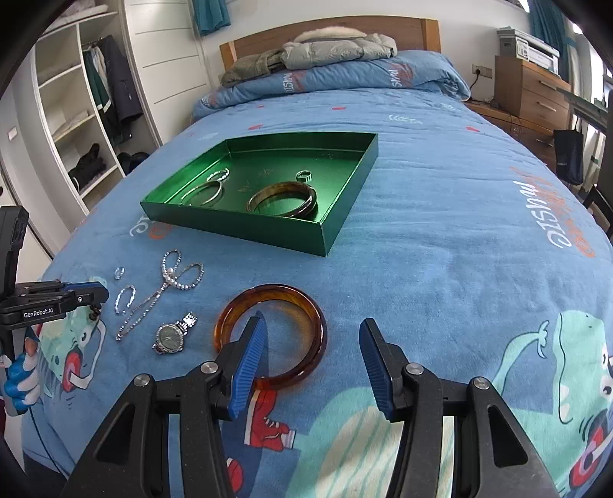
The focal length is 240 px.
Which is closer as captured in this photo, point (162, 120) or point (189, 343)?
point (189, 343)

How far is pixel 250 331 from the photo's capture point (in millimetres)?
100

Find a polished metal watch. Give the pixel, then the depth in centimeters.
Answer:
(170, 337), 15.7 centimeters

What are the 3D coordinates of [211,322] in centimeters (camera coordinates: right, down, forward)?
(-7.8, 4.7, 16.8)

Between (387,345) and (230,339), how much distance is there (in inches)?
4.46

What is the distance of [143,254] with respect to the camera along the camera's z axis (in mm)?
248

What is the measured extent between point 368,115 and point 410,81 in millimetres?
703

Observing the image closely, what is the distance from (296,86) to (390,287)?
1225mm

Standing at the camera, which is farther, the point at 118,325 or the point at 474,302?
the point at 118,325

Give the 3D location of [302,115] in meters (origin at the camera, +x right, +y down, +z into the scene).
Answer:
(-0.026, -0.407, 0.571)

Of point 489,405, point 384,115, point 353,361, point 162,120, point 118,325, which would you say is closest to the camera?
point 489,405

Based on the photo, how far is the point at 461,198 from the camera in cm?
22.6

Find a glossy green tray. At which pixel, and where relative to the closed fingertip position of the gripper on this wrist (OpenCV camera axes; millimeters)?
(333,220), offset (16, -70, 62)

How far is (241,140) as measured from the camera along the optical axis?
396mm

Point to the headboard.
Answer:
(329,21)

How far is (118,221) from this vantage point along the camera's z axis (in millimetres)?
341

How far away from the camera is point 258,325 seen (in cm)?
10.9

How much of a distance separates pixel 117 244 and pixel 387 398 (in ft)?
1.333

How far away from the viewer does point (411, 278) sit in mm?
167

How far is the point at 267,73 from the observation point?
96.8 cm
